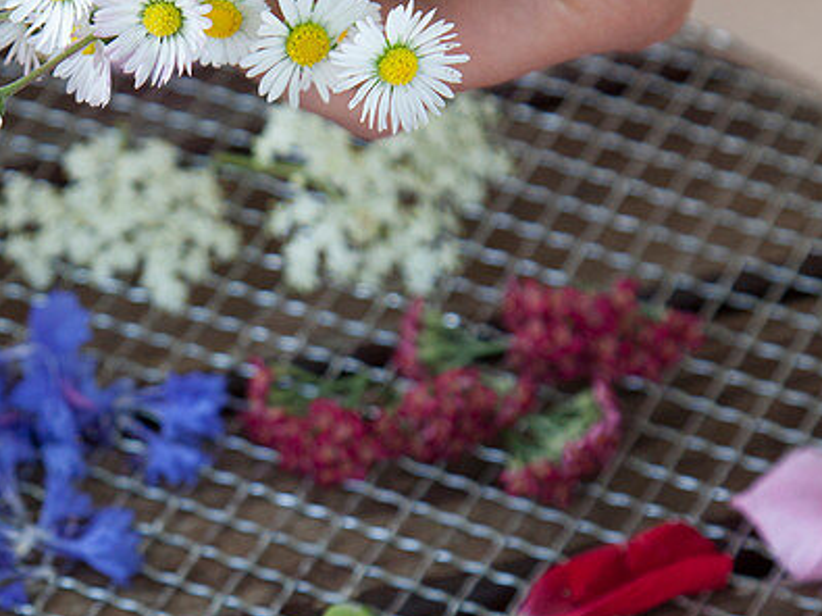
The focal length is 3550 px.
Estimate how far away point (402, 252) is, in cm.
75.1
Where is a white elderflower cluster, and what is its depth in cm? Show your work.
Pixel: (377, 196)
Edges: (267, 221), (510, 167)
Size in the image = √((510 − 267)² + (221 − 167)²) = 249 px
True size ≈ 5.3 cm
Depth = focal length × true size ÷ size in the image = 3550 × 5.3 ÷ 249 = 75.6 cm
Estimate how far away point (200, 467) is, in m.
0.708
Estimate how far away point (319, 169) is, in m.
0.758
